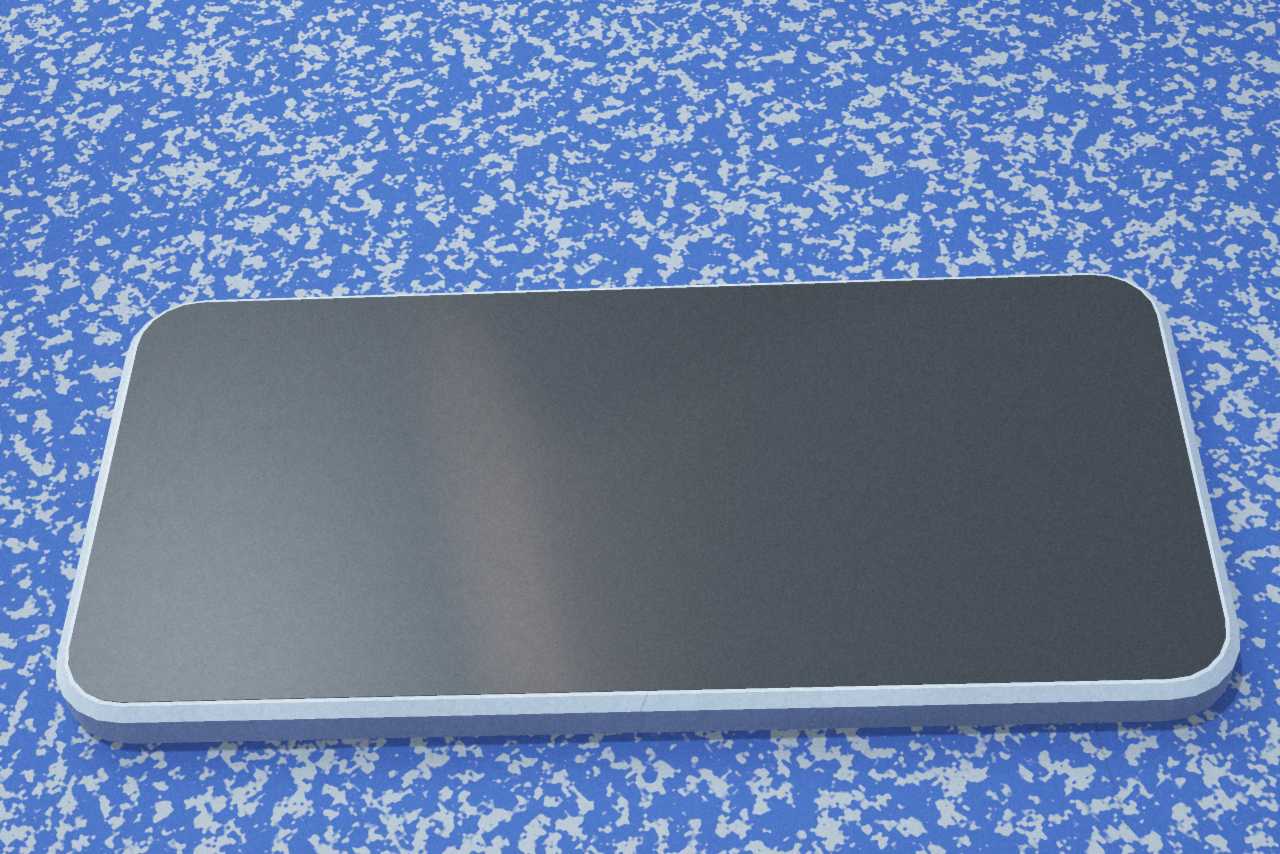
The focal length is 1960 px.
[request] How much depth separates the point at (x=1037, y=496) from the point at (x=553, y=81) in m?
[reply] 0.071
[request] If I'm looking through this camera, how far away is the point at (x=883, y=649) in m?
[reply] 0.244
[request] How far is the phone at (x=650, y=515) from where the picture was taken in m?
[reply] 0.259
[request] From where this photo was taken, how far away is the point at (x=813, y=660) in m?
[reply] 0.243
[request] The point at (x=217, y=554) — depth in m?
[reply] 0.258
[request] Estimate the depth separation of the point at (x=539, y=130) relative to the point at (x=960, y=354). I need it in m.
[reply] 0.047
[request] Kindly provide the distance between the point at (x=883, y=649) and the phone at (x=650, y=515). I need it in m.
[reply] 0.036
